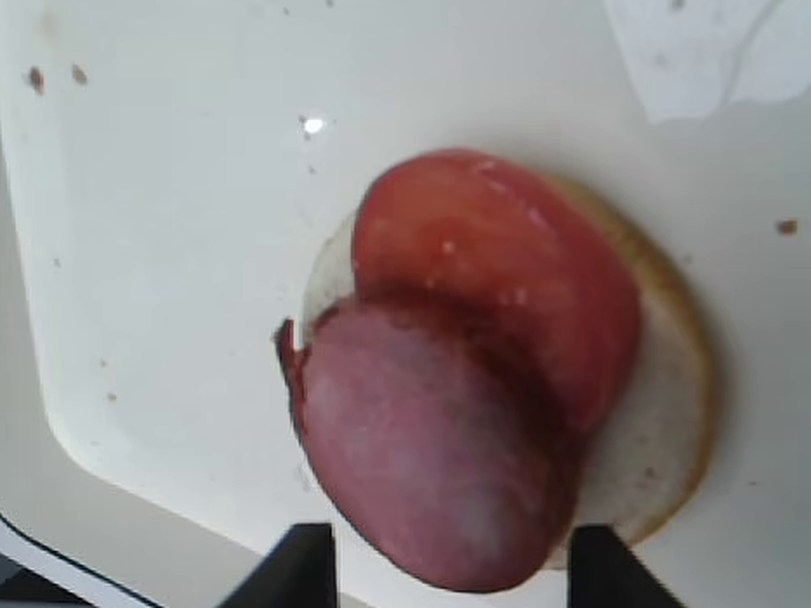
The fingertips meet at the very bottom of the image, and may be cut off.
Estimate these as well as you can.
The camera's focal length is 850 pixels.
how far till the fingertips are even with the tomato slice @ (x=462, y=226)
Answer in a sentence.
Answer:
The remaining forward travel before the fingers are even with the tomato slice @ (x=462, y=226) is 1.5 in.
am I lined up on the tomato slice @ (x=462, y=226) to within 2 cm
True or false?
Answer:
False
